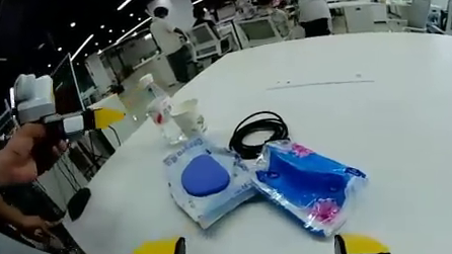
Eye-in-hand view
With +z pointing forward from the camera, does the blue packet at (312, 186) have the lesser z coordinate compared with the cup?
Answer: yes
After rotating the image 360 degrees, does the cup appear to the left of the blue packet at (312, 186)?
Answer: yes
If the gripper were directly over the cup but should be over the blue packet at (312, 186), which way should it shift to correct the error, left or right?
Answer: right
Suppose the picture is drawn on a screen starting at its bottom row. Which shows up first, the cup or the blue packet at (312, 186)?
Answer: the blue packet
